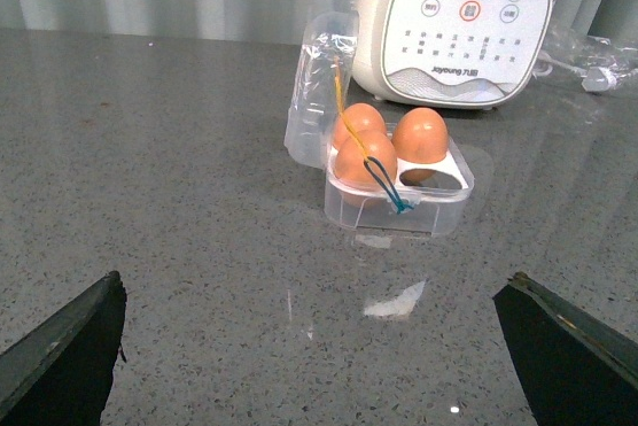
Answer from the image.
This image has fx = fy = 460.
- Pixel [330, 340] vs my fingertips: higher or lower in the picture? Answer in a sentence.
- Pixel [330, 340] is lower in the picture.
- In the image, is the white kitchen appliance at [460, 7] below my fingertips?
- No.
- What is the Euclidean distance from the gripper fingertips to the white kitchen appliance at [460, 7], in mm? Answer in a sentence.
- Measured from the fingertips, the white kitchen appliance at [460, 7] is 421 millimetres away.
